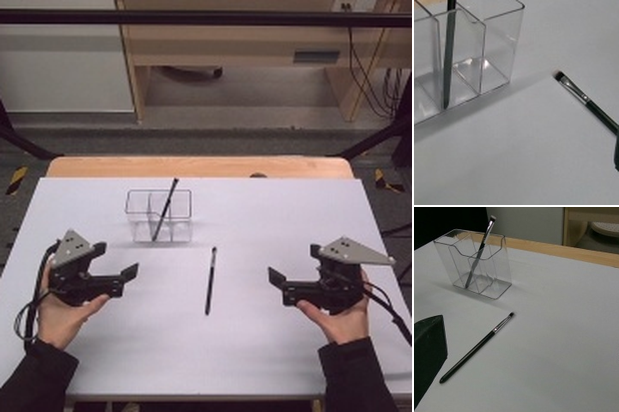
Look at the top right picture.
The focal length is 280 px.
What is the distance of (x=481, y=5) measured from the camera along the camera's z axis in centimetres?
27.2

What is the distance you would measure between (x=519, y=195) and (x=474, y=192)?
0.112 feet

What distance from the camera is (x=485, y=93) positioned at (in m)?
0.282

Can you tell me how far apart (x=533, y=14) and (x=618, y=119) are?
203 millimetres

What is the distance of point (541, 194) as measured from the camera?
8.49 inches

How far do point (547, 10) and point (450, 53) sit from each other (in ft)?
0.822

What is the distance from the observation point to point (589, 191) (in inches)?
8.85

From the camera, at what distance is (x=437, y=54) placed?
206mm

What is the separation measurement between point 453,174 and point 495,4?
15.9 cm

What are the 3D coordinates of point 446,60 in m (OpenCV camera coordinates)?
(-0.055, -0.033, 0.215)

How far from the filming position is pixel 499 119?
26.2cm

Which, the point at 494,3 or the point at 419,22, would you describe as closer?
the point at 419,22

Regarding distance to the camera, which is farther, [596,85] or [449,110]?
[596,85]

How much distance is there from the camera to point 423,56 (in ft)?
0.649

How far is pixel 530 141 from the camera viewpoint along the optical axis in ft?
0.818

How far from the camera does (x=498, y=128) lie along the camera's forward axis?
10.02 inches

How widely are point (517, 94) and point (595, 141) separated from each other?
8.6 centimetres

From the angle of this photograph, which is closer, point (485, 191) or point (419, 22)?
point (419, 22)

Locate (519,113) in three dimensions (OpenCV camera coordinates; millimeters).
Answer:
(1, 11, 270)

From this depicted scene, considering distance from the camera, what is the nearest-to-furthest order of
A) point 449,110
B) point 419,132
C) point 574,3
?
point 419,132 → point 449,110 → point 574,3

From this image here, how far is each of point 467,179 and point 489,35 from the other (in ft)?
0.385

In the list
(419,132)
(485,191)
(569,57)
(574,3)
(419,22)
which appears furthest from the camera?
(574,3)

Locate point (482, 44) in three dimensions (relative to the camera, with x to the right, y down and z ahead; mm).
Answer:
(-29, -48, 232)
